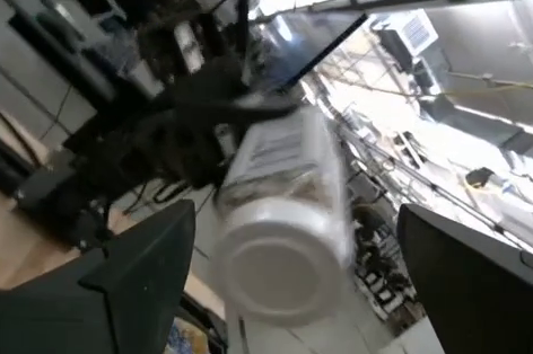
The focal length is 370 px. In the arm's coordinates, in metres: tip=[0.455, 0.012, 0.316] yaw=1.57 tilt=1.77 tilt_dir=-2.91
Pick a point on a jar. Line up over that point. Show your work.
Jar: pixel (281, 210)
Going straight down, the gripper lands at: (289, 226)
Offset right in the picture ≈ -0.004 m
Offset up in the picture ≈ 0.004 m
Picture right, in the arm's axes = (cos(yaw), sin(yaw)) = (cos(1.57), sin(1.57)) = (0.001, 1.000)
Picture up, in the arm's axes = (-sin(yaw), cos(yaw)) = (-1.000, 0.001)
Move = offset right × picture right + offset up × picture up = -0.004 × (0.001, 1.000) + 0.004 × (-1.000, 0.001) = (-0.004, -0.004) m
Goal = tip + move = (0.455, 0.012) + (-0.004, -0.004) = (0.451, 0.008) m
Length of the move = √((-0.004)² + (-0.004)²) = 0.006 m
Lined up already (within 0.02 m)? 0.006 < 0.02, so yes
